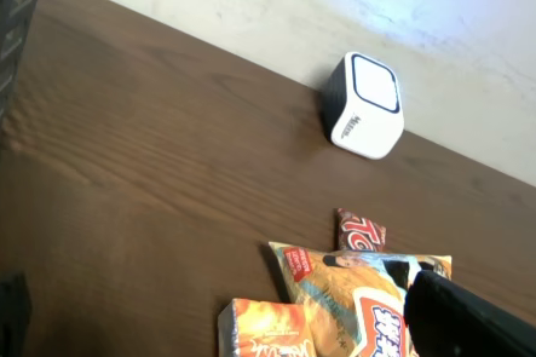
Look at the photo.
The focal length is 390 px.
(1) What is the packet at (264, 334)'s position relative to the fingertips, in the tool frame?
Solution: Right: 2.9 centimeters, down: 11.9 centimeters, forward: 8.6 centimeters.
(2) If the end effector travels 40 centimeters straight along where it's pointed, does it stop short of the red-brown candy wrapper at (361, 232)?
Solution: No.
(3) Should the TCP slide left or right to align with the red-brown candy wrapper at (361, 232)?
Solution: Right.
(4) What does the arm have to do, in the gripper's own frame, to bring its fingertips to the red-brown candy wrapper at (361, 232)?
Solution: Right: 13.9 centimeters, down: 15.7 centimeters, forward: 23.1 centimeters.
